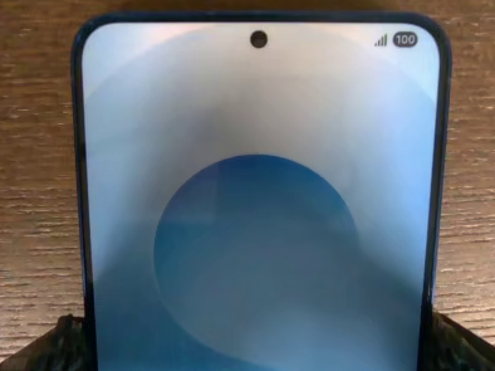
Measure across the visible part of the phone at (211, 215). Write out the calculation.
True size ≈ 6.9 cm
Opposite edges: (81, 215), (437, 215)
Size in pixels = 437 - 81 = 356 px
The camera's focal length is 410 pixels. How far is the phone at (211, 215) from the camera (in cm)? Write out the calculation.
Distance = focal length · true size / size in pixels = 410 · 6.9 / 356 = 7.9 cm
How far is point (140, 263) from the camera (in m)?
0.080
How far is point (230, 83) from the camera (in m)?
0.073
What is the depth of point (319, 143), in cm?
7.5
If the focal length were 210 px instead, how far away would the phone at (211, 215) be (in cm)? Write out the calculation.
Distance = focal length · true size / size in pixels = 210 · 6.9 / 356 = 4.1 cm
